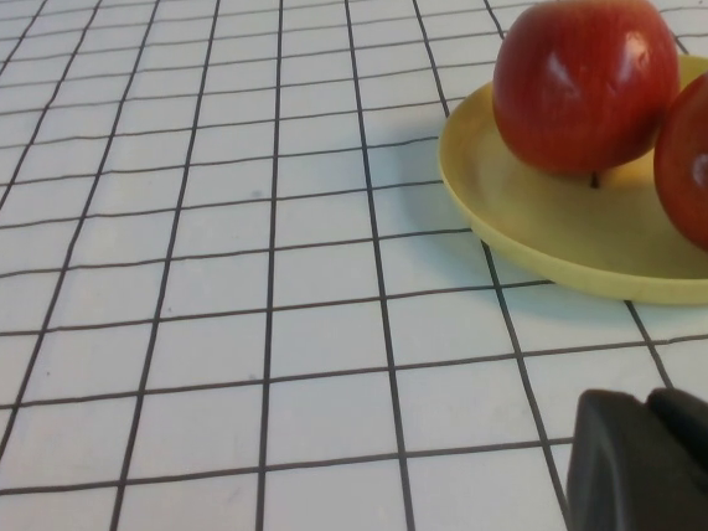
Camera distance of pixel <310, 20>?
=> 53.4 centimetres.
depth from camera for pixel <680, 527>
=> 7.9 centimetres.
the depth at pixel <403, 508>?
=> 24.0 centimetres.
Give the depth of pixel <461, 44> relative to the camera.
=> 48.2 centimetres.
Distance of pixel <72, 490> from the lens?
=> 25.8 centimetres.
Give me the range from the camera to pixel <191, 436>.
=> 27.0 centimetres.
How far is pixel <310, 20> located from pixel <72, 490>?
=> 37.8 centimetres.
